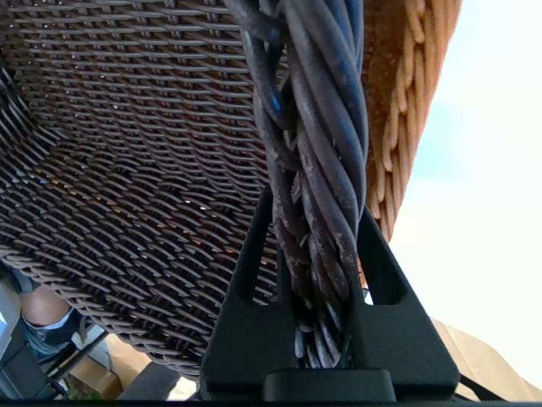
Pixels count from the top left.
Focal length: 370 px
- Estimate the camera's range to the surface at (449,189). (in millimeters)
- 317 millimeters
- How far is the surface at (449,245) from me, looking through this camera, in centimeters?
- 34.0 centimeters
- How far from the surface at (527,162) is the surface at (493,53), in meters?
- 0.091 meters
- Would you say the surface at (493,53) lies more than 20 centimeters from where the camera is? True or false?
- true
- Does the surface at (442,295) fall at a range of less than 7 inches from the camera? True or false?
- false
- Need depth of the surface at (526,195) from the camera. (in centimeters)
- 30.6 centimeters
